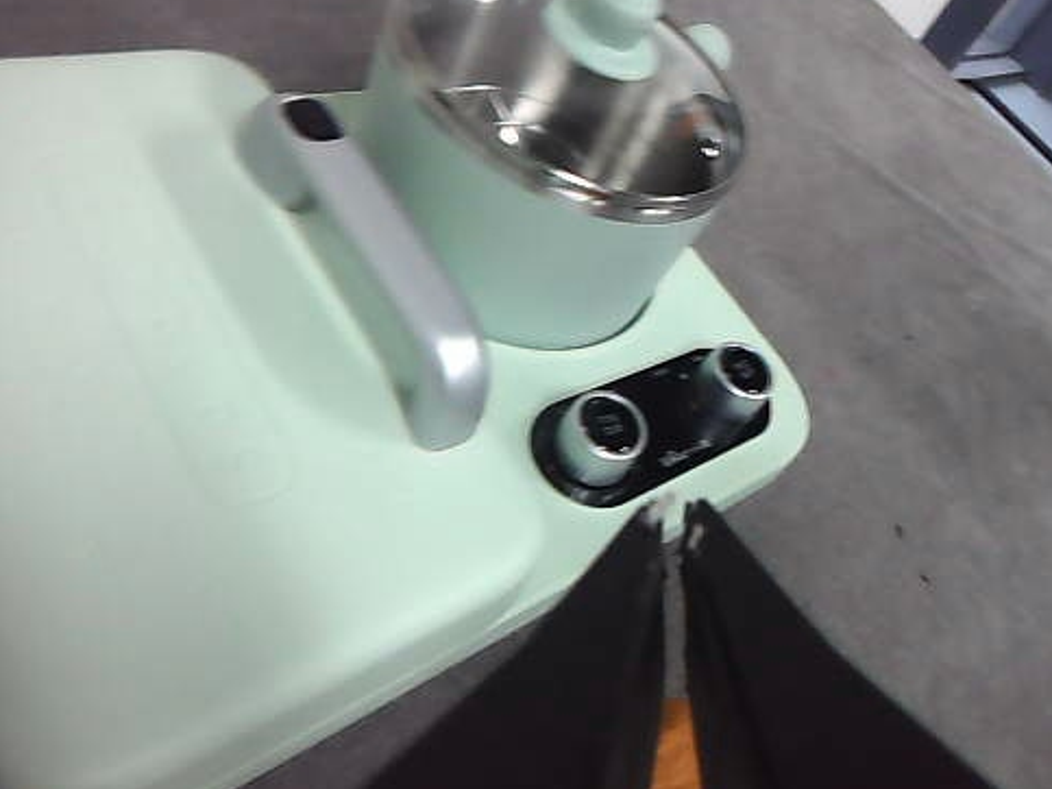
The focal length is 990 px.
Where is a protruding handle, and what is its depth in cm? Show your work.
Location: (301, 155)
Edge pixels: (272, 96), (475, 426)
Size in pixels = √((475 − 272)² + (426 − 96)²) = 387 px
Real size ≈ 13.7 cm
Depth = focal length × real size ÷ size in pixels = 990 × 13.7 ÷ 387 = 35.0 cm
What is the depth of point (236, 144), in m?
0.371
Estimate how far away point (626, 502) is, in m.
0.382
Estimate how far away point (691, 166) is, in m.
0.419
